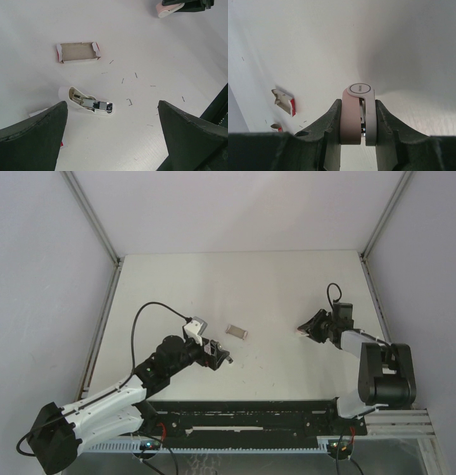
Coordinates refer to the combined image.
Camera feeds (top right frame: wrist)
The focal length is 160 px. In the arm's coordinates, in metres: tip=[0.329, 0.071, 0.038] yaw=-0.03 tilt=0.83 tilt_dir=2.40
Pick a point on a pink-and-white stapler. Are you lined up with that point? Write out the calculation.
Pink-and-white stapler: at (358, 106)
Where the gripper would land if lowered straight down: (377, 92)
Gap right in the picture ≈ 0.015 m, after correcting for the viewing angle (in raw pixels, the point is left of the landing spot)
Gap up in the picture ≈ 0.009 m, after correcting for the viewing angle (in raw pixels, the point is below the landing spot)
Picture right, in the arm's axes = (cos(yaw), sin(yaw)) = (cos(-0.03), sin(-0.03)) = (1.000, -0.030)
Picture up, in the arm's axes = (-sin(yaw), cos(yaw)) = (0.030, 1.000)
Move = gap right × picture right + gap up × picture up = 0.015 × (1.000, -0.030) + 0.009 × (0.030, 1.000) = (0.015, 0.009) m
Goal = tip + move = (0.329, 0.071) + (0.015, 0.009) = (0.344, 0.080) m
Length of the move = √(0.015² + 0.009²) = 0.017 m
Lined up (within 0.02 m)? 0.017 < 0.02, so yes
